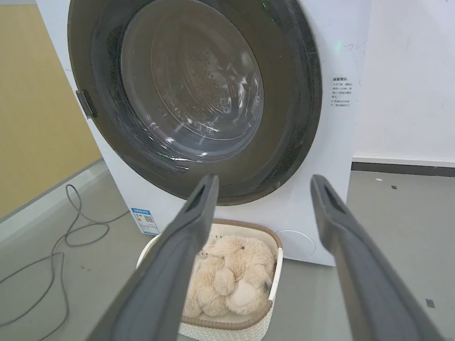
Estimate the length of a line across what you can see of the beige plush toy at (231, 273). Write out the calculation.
Real size ≈ 16.9 cm
Edges: (223, 314), (240, 236)
Size in pixels = √((240 - 223)² + (314 - 236)²) = 80 px
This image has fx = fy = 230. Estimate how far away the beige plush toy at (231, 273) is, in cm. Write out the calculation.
Distance = focal length × real size / size in pixels = 230 × 16.9 / 80 = 48.6 cm
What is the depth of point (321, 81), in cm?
33.5
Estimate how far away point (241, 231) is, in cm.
58.8
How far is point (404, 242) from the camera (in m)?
0.680
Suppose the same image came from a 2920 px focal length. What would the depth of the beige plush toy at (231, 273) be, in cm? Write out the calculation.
Distance = focal length × real size / size in pixels = 2920 × 16.9 / 80 = 616.8 cm
